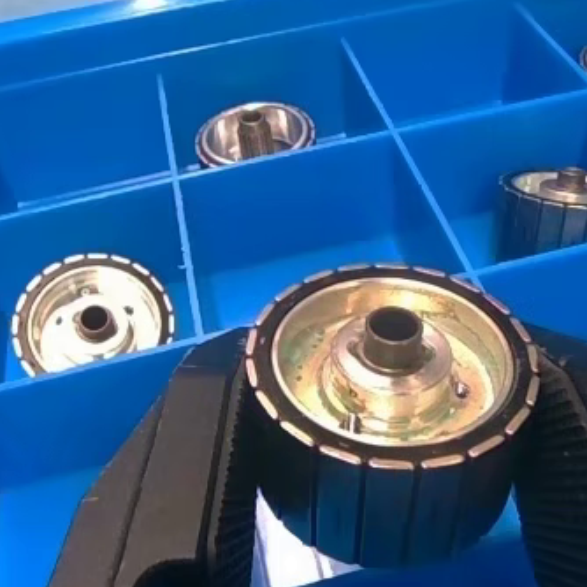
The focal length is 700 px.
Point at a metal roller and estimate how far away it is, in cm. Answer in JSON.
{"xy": [392, 378], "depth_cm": 7.7}
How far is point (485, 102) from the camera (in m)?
0.22
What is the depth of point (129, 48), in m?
0.19
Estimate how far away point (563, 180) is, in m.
0.17
